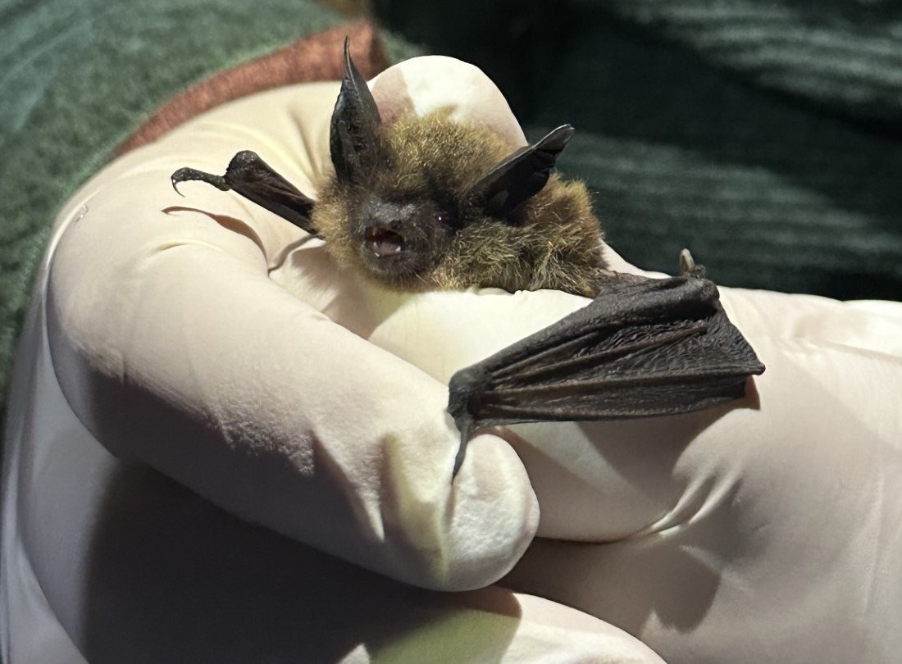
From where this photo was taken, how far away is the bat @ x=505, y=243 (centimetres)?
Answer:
12.0 cm.
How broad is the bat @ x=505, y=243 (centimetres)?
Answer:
4.0 cm.
